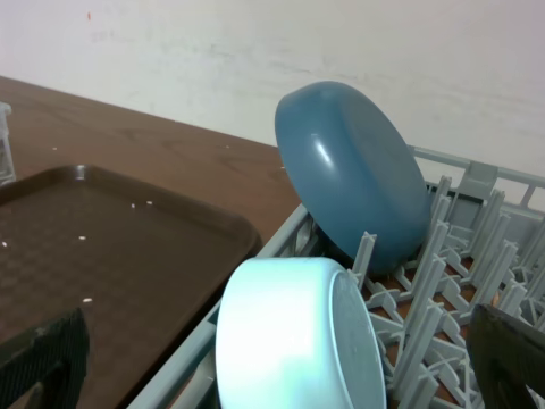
<question>Estimate how far from the lens the bowl at x=301, y=334 is. No need to be exact. Use a full sentence.</question>
<answer>Along the camera's viewing axis, the bowl at x=301, y=334 is 161 millimetres out.</answer>
<question>Distance of pixel x=109, y=195 from the lens? No need to be exact. Use a full sentence.</question>
<answer>Pixel x=109, y=195 appears at a camera distance of 459 millimetres.</answer>
<question>What is the depth value of pixel x=294, y=361? No need to be exact. Use a full sentence.</question>
<answer>The range from the camera to pixel x=294, y=361 is 157 millimetres.</answer>
<question>Tell me the distance between the camera and pixel x=35, y=293. No need to be exact. Use a full sentence.</question>
<answer>Pixel x=35, y=293 appears at a camera distance of 313 millimetres.</answer>
<question>How do pixel x=327, y=311 and pixel x=160, y=42 compare, which is closer to the camera? Use a full sentence.</question>
<answer>Between pixel x=327, y=311 and pixel x=160, y=42, the one closer to the camera is pixel x=327, y=311.</answer>
<question>Find the depth of pixel x=234, y=175. No need to be exact. Use a full sentence.</question>
<answer>The range from the camera to pixel x=234, y=175 is 545 millimetres.</answer>
